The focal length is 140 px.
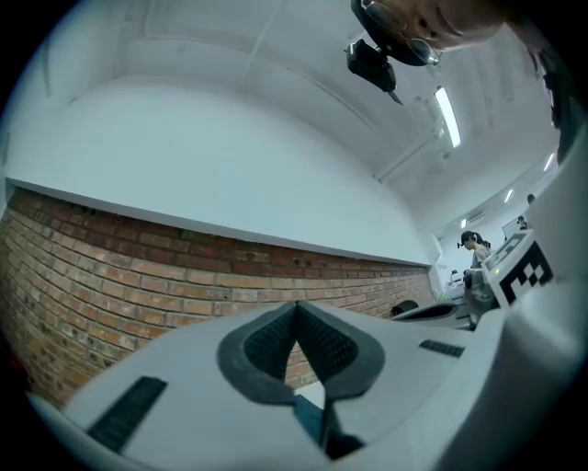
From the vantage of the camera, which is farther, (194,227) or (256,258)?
(256,258)

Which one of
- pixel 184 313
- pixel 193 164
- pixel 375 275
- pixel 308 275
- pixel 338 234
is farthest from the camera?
pixel 375 275

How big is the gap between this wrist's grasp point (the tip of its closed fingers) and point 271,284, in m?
0.532

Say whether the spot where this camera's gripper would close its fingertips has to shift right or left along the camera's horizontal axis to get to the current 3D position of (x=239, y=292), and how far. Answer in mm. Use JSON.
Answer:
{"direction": "left", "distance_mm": 233}

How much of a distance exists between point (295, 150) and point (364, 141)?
5.136ft

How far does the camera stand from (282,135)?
3.247 feet

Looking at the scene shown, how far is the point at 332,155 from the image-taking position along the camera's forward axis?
4.445ft

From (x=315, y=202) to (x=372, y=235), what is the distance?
22.60 inches

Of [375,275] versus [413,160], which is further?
[413,160]

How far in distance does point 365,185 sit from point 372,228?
67.6 centimetres

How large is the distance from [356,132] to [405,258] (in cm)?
182.4

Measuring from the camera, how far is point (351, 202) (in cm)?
105.0

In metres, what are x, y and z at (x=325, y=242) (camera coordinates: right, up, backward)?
(0.156, -0.040, -0.693)

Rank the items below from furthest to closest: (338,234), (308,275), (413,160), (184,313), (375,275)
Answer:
(413,160) > (375,275) > (338,234) > (308,275) > (184,313)

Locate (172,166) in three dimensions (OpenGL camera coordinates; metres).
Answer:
(-0.507, 0.280, -0.429)

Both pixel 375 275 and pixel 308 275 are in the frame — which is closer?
pixel 308 275

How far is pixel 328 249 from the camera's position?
72.9 cm

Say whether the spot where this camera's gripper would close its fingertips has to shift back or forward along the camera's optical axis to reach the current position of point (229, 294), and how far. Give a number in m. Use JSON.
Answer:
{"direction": "forward", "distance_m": 0.383}

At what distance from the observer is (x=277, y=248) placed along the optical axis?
0.693 metres

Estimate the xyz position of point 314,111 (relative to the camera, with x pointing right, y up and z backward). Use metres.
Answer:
(0.252, 1.569, -1.422)

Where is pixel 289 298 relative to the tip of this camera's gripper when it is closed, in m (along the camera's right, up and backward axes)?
(-0.032, -0.245, -0.503)

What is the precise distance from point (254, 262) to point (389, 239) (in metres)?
1.228

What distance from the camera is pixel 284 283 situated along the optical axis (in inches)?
24.93

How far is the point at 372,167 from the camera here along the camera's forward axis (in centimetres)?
219.3

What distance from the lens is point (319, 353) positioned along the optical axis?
0.253ft

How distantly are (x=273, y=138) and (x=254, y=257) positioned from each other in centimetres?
86.1

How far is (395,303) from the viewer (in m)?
1.056
